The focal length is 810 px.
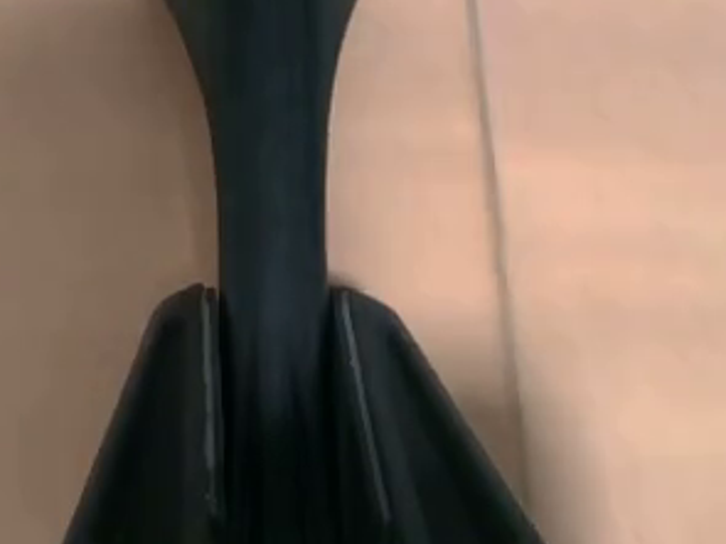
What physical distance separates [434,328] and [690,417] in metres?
0.047

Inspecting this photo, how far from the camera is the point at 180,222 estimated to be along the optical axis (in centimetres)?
15.0

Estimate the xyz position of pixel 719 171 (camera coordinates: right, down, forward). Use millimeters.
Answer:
(70, -20, 177)

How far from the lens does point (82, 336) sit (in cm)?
13.7

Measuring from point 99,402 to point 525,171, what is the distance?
0.313 ft

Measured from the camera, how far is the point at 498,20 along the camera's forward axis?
7.38 inches

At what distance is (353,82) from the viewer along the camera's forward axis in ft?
0.569

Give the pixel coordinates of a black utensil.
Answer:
[267,94]

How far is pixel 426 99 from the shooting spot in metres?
0.175

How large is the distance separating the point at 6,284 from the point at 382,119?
8.2 cm

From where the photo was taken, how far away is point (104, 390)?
0.133 metres

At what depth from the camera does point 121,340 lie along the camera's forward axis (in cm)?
13.8

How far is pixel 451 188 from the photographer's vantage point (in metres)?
0.165

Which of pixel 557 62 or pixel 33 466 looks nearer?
pixel 33 466

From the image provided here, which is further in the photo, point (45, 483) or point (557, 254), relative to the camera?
point (557, 254)

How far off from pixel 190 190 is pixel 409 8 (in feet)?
0.222

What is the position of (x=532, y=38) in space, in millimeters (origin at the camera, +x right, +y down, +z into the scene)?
(35, -50, 187)
